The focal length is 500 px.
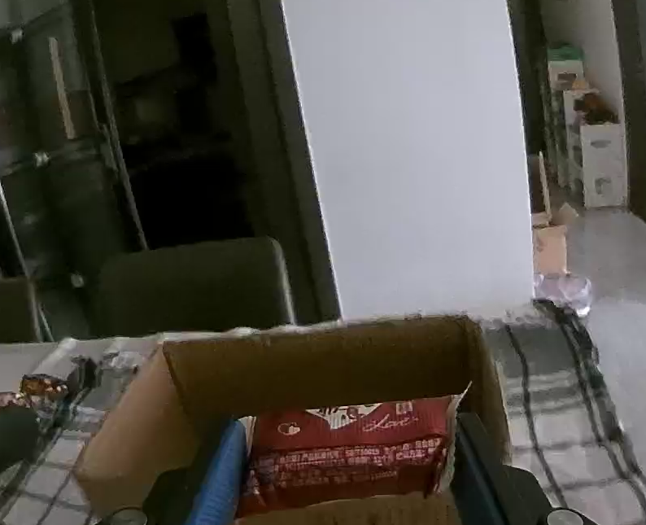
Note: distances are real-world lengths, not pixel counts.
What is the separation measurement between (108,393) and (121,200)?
1.196 meters

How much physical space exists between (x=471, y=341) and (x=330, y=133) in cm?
110.7

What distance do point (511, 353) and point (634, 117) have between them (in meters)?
3.062

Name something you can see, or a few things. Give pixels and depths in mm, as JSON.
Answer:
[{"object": "red packet", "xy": [351, 450], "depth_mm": 107}]

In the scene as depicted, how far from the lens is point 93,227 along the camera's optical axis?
1.732m

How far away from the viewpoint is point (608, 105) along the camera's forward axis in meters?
3.048

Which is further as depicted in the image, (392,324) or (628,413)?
(628,413)

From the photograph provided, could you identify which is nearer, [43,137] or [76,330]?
[43,137]

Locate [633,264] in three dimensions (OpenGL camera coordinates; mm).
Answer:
(1584, 6, -2222)

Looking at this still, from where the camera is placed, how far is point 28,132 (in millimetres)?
1644

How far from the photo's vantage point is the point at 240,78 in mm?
1543

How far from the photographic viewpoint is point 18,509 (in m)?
0.400

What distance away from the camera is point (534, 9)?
11.977ft

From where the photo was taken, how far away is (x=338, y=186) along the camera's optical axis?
1389mm

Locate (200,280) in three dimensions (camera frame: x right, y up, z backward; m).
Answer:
(-0.194, -0.027, -0.780)

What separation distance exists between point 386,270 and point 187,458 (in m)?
1.137

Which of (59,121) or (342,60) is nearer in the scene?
(342,60)

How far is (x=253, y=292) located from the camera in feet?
2.461
